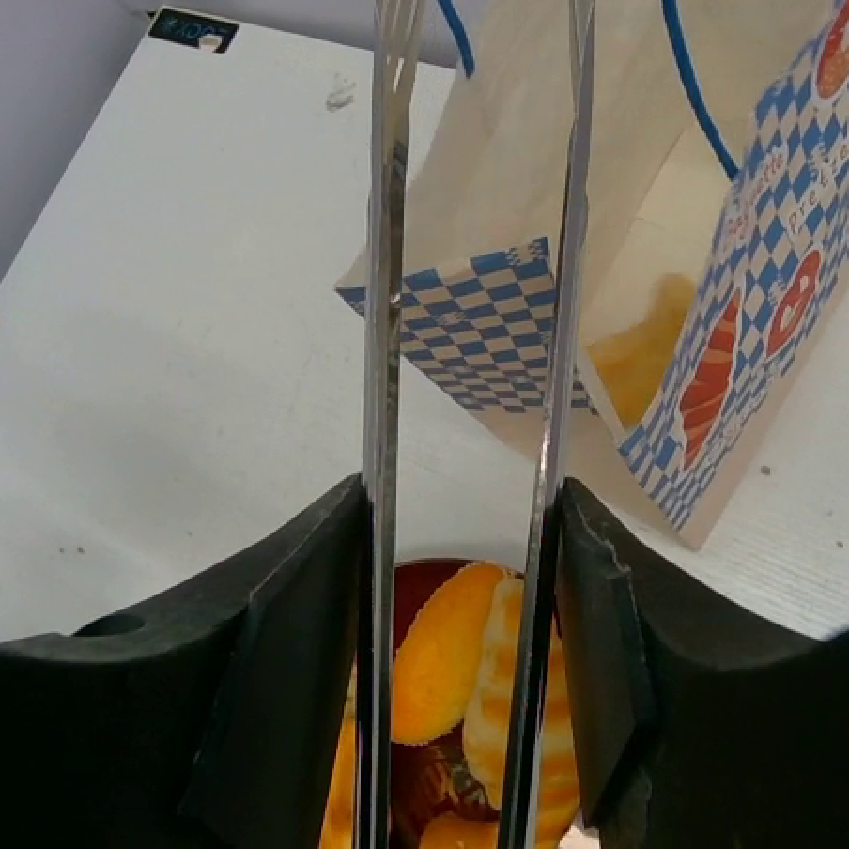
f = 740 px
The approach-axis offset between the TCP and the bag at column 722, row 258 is 13 cm.
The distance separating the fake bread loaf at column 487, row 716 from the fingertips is 29 cm.
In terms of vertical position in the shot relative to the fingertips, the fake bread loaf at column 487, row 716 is further down.
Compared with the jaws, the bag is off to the right.
